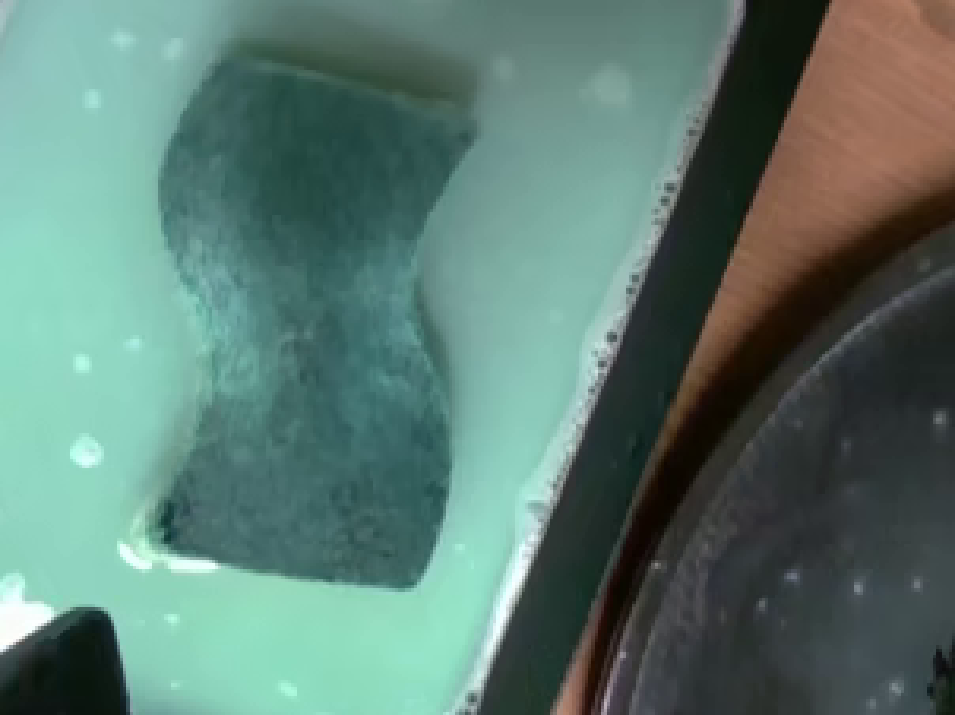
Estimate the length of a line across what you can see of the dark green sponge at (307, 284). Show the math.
Real size ~ 11.2 cm
Opposite edges: (289, 574), (321, 75)
Apparent size = sqrt((321 - 289)**2 + (574 - 75)**2) = 500 px
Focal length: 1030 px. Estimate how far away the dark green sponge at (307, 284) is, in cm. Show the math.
Depth = focal length * real size / apparent size = 1030 * 11.2 / 500 = 23.1 cm
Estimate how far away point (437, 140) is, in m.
0.24
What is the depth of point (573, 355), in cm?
27.3
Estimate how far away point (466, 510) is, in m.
0.27
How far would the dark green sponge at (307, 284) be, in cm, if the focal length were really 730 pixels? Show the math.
Depth = focal length * real size / apparent size = 730 * 11.2 / 500 = 16.4 cm
